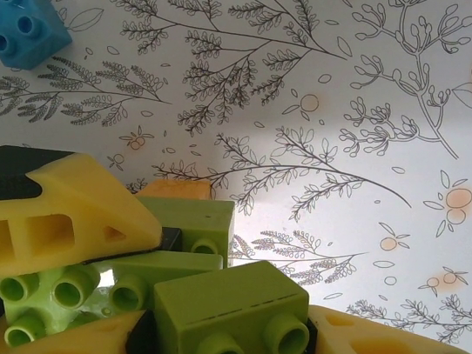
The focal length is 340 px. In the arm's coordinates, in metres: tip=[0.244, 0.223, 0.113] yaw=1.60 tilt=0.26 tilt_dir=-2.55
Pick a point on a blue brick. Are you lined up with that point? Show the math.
Blue brick: at (14, 23)
Going straight down, the gripper lands at: (221, 322)
Error right in the picture ≈ -0.108 m
Error up in the picture ≈ 0.101 m
Picture right, in the arm's axes = (cos(yaw), sin(yaw)) = (cos(1.60), sin(1.60)) = (-0.029, 1.000)
Picture up, in the arm's axes = (-sin(yaw), cos(yaw)) = (-1.000, -0.029)
Move = error right × picture right + error up × picture up = -0.108 × (-0.029, 1.000) + 0.101 × (-1.000, -0.029) = (-0.098, -0.111) m
Target = tip + move = (0.244, 0.223) + (-0.098, -0.111) = (0.146, 0.112) m
Distance to move = √((-0.098)² + (-0.111)²) = 0.148 m
Lined up (within 0.02 m)? 0.148 ≥ 0.02, so no
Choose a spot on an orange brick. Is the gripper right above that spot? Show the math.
Orange brick: at (176, 189)
Going straight down, the gripper lands at: (221, 322)
Error right in the picture ≈ -0.033 m
Error up in the picture ≈ 0.018 m
Picture right, in the arm's axes = (cos(yaw), sin(yaw)) = (cos(1.60), sin(1.60)) = (-0.029, 1.000)
Picture up, in the arm's axes = (-sin(yaw), cos(yaw)) = (-1.000, -0.029)
Move = error right × picture right + error up × picture up = -0.033 × (-0.029, 1.000) + 0.018 × (-1.000, -0.029) = (-0.017, -0.034) m
Target = tip + move = (0.244, 0.223) + (-0.017, -0.034) = (0.227, 0.189) m
Distance to move = √((-0.017)² + (-0.034)²) = 0.038 m
Lined up (within 0.02 m)? 0.038 ≥ 0.02, so no
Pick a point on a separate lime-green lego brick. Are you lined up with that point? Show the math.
Separate lime-green lego brick: at (232, 319)
Going straight down, the gripper lands at: (221, 322)
Error right in the picture ≈ 0.005 m
Error up in the picture ≈ 0.013 m
Picture right, in the arm's axes = (cos(yaw), sin(yaw)) = (cos(1.60), sin(1.60)) = (-0.029, 1.000)
Picture up, in the arm's axes = (-sin(yaw), cos(yaw)) = (-1.000, -0.029)
Move = error right × picture right + error up × picture up = 0.005 × (-0.029, 1.000) + 0.013 × (-1.000, -0.029) = (-0.013, 0.005) m
Target = tip + move = (0.244, 0.223) + (-0.013, 0.005) = (0.231, 0.228) m
Distance to move = √((-0.013)² + 0.005²) = 0.014 m
Lined up (within 0.02 m)? 0.014 < 0.02, so yes
